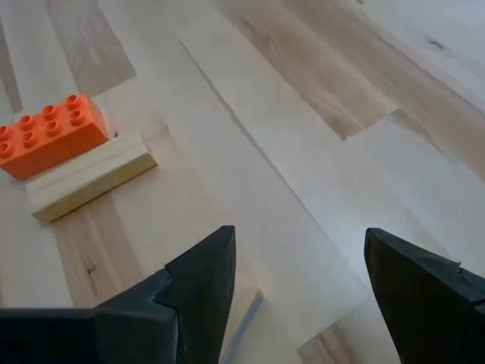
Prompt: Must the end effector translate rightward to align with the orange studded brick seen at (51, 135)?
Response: no

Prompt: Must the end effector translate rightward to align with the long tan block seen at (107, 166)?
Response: no

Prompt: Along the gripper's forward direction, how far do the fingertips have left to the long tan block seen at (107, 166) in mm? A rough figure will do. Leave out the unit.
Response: 91

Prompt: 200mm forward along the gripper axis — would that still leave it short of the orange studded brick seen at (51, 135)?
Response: no

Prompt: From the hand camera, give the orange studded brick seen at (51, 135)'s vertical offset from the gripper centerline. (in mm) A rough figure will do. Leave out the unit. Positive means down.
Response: -12

